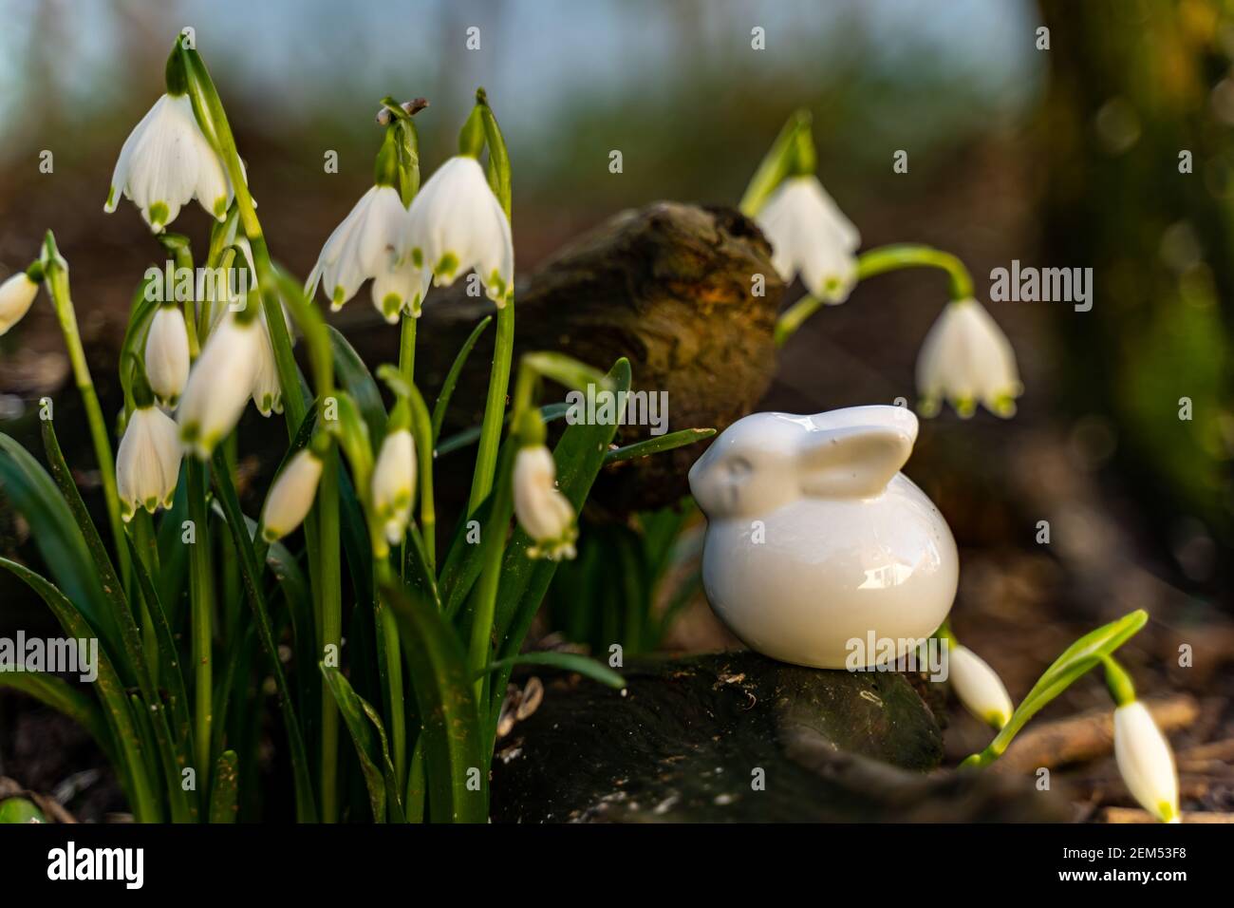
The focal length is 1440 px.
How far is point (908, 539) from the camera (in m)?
0.24
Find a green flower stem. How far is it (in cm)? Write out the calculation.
Pixel: (292, 404)
Edge pixels: (181, 40), (336, 812)
Apparent size = √((336 - 181)² + (812 - 40)²) = 787 px
True size ≈ 12.0 cm
Depth = focal length × true size / apparent size = 1440 × 12.0 / 787 = 22.0 cm
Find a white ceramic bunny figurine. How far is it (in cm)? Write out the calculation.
Pixel: (823, 535)
Edge pixels: (735, 424), (909, 646)
Apparent size = √((909 - 735)² + (646 - 424)²) = 282 px
True size ≈ 4.7 cm
Depth = focal length × true size / apparent size = 1440 × 4.7 / 282 = 24.0 cm
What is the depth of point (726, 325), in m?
0.30
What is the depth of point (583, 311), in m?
0.30
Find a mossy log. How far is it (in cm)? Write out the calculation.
Pixel: (739, 751)
Edge pixels: (497, 747), (1060, 801)
Apparent size = √((1060 - 497)² + (801 - 747)²) = 566 px
True size ≈ 9.4 cm
Depth = focal length × true size / apparent size = 1440 × 9.4 / 566 = 23.9 cm
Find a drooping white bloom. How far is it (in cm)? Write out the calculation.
Pixel: (463, 230)
Edge pixels: (439, 168), (497, 307)
Apparent size = √((497 - 439)² + (307 - 168)²) = 151 px
True size ≈ 2.1 cm
Depth = focal length × true size / apparent size = 1440 × 2.1 / 151 = 20.0 cm
